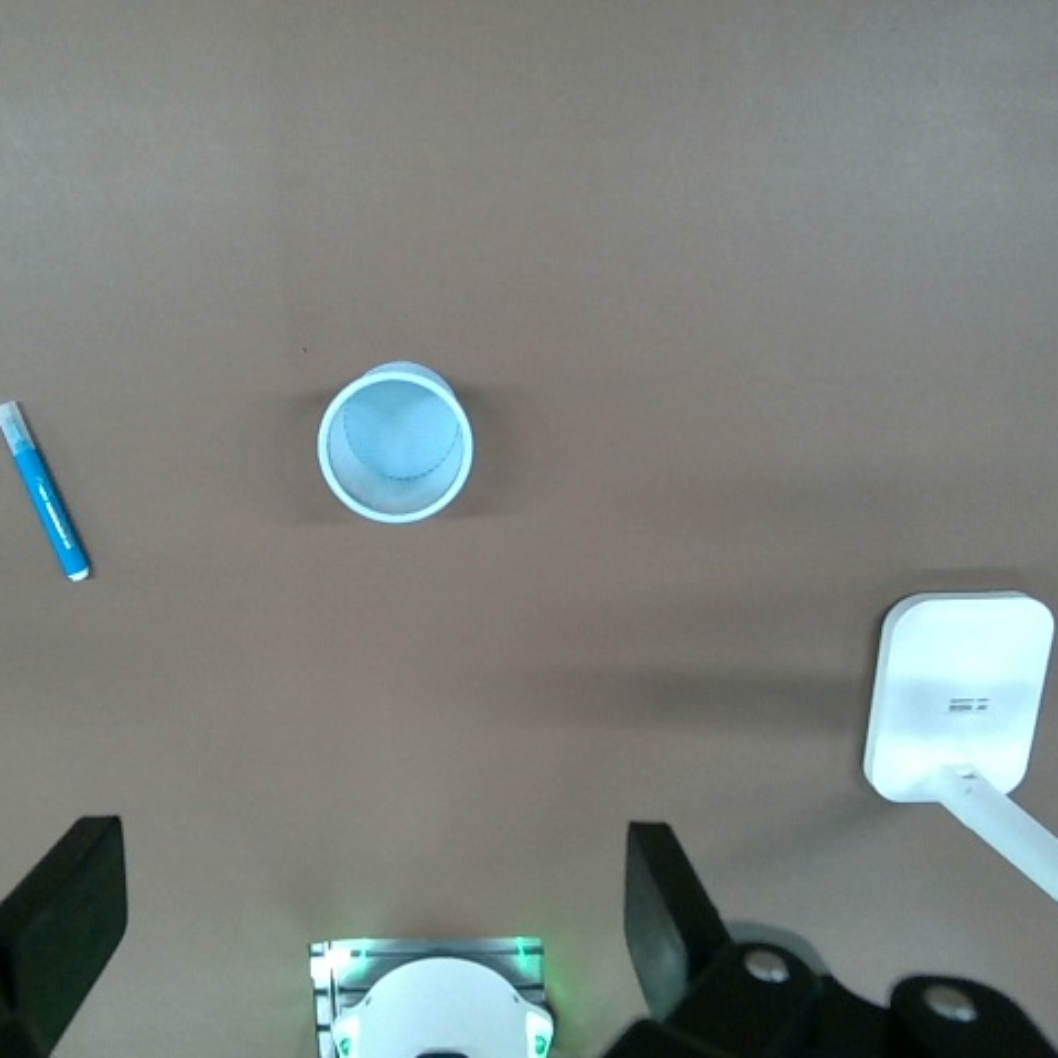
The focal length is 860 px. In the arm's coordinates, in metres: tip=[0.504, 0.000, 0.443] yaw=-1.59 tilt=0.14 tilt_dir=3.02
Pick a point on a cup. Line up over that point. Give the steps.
Cup: pixel (395, 430)
Going straight down, the gripper lands at: (427, 457)
Offset right in the image ≈ -0.021 m
Offset up in the image ≈ 0.019 m
Image right, in the arm's axes = (cos(yaw), sin(yaw)) = (cos(-1.59), sin(-1.59)) = (-0.019, -1.000)
Image up, in the arm's axes = (-sin(yaw), cos(yaw)) = (1.000, -0.019)
Move = offset right · image right + offset up · image up = -0.021 · (-0.019, -1.000) + 0.019 · (1.000, -0.019) = (0.019, 0.021) m
Goal = tip + move = (0.504, 0.000) + (0.019, 0.021) = (0.523, 0.021) m
Length of the move = √(0.019² + 0.021²) = 0.028 m
Lined up before moving (within 0.02 m)? 0.028 ≥ 0.02, so no
